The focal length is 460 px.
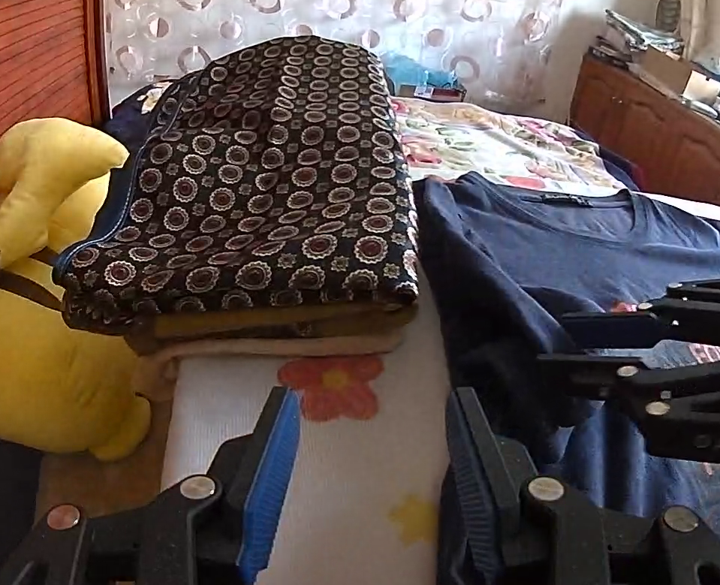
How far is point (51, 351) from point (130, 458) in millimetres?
153

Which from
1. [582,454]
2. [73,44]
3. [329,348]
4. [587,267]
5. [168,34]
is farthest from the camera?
[168,34]

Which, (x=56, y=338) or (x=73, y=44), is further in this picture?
(x=73, y=44)

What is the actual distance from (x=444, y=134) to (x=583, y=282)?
1.012 m

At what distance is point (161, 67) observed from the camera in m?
1.725

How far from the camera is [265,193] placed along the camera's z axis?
25.6 cm

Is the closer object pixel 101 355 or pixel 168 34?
pixel 101 355

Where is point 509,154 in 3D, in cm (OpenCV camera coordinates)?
(40.6, -37.7, 118.3)

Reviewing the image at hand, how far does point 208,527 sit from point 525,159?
1.271m

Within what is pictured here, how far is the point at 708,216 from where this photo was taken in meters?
0.457

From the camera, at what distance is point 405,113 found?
4.246 ft

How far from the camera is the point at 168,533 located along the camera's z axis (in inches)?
2.57

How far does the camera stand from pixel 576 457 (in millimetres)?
188

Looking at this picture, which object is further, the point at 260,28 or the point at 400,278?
the point at 260,28

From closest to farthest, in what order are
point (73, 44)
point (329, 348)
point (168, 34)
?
point (329, 348)
point (73, 44)
point (168, 34)

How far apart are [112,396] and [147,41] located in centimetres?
185.2

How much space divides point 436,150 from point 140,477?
0.994 meters

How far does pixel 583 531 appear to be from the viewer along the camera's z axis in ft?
0.205

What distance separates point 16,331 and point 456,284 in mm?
336

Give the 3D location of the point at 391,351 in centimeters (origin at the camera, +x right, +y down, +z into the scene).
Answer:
(1.7, 3.1, 24.4)

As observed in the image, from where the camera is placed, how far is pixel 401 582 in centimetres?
15.2

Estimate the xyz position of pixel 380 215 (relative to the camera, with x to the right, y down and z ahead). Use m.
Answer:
(0.010, -0.037, 0.223)

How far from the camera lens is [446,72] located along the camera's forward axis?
187.2 cm
